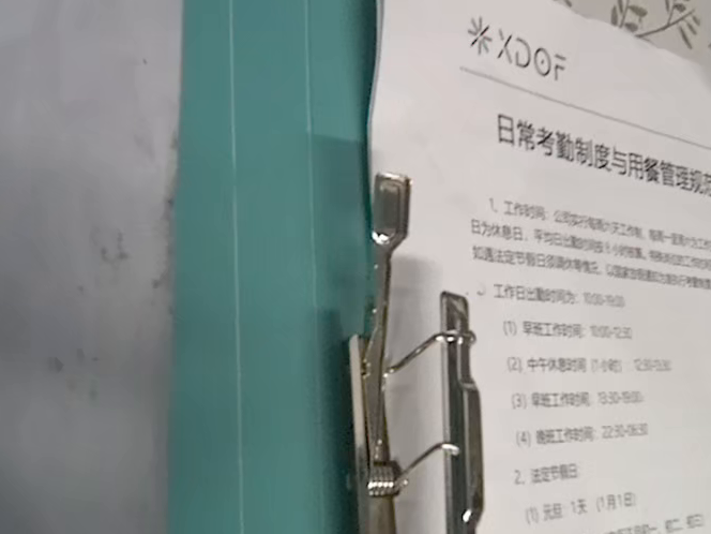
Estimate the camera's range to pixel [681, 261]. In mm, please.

259 mm

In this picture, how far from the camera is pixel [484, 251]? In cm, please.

20.4 cm

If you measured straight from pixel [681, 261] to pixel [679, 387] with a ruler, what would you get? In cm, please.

4.4 cm

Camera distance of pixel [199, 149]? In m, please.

0.166 m

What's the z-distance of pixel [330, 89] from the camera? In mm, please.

189 mm

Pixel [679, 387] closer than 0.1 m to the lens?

no

